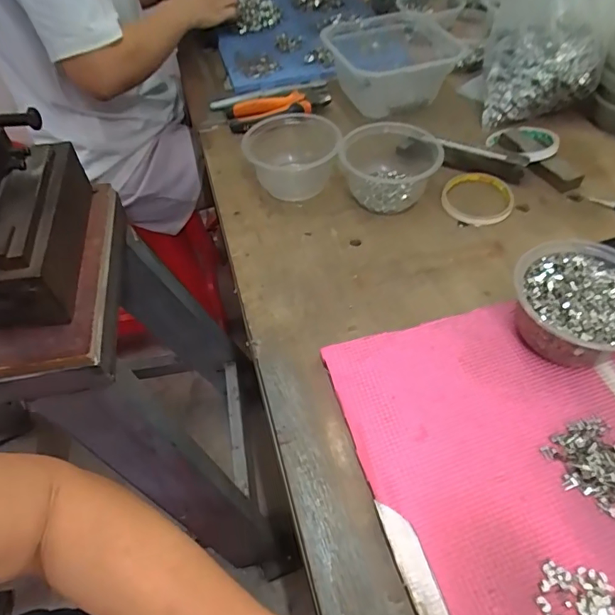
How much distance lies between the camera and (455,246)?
1.735ft

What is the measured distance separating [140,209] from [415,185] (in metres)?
0.59

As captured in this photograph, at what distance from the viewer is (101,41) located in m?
0.67

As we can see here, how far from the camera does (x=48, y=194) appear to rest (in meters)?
0.56

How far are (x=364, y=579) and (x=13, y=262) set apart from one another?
0.42m

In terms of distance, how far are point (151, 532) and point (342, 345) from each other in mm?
213

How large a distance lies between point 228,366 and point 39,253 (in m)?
0.62

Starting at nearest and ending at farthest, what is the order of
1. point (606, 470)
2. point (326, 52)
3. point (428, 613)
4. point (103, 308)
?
point (428, 613), point (606, 470), point (103, 308), point (326, 52)

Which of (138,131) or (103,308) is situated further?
(138,131)

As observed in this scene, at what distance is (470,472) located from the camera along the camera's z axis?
364 millimetres

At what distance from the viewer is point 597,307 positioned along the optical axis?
38.8 centimetres

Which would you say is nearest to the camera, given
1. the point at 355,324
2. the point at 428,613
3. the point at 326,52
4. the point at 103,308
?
the point at 428,613

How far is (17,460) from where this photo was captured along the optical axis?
320 millimetres

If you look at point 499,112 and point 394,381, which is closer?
point 394,381

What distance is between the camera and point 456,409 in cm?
39.7

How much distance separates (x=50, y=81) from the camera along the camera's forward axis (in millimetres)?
751

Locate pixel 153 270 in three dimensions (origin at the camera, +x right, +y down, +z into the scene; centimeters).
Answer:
(-25.6, -6.1, 79.8)

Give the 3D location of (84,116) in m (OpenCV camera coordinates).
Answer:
(-0.389, -0.332, 0.839)

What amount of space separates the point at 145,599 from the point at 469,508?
8.82 inches

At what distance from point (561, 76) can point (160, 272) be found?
0.65m

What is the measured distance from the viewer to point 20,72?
0.76 meters

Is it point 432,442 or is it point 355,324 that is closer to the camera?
point 432,442

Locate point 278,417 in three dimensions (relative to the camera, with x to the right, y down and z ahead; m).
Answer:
(-0.024, 0.093, 0.409)
